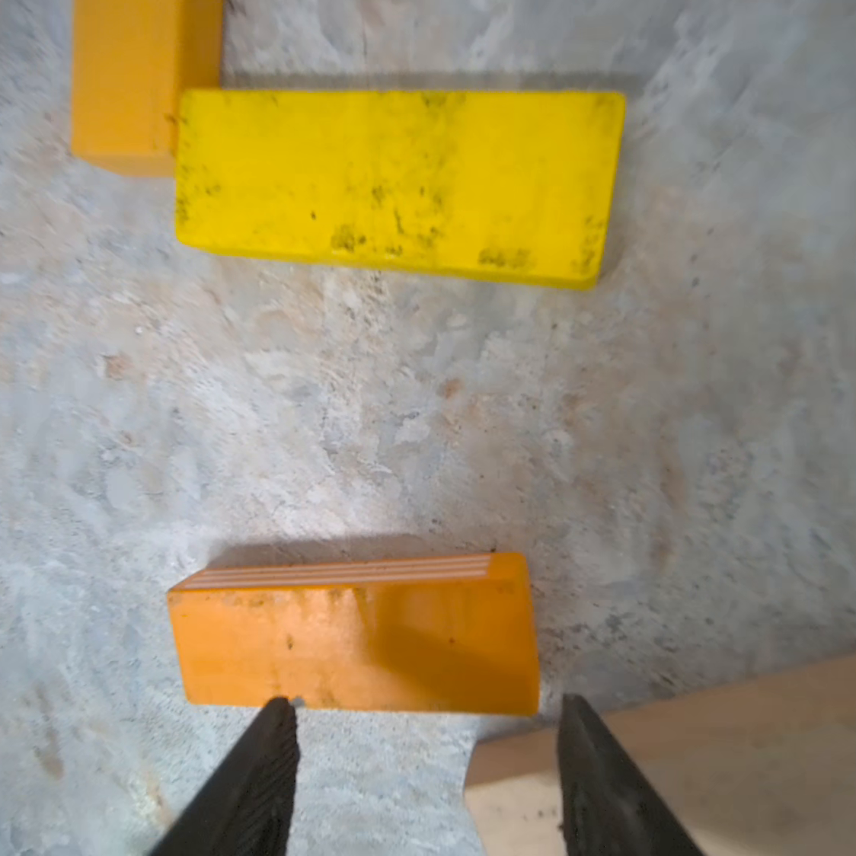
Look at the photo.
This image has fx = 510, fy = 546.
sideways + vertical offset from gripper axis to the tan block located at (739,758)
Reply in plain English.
Go 6 cm to the right and 1 cm down.

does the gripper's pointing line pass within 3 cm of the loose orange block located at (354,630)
yes

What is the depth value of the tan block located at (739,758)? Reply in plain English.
Estimated at 10 cm.

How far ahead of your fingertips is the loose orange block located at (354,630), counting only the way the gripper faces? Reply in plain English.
That'd be 2 cm.

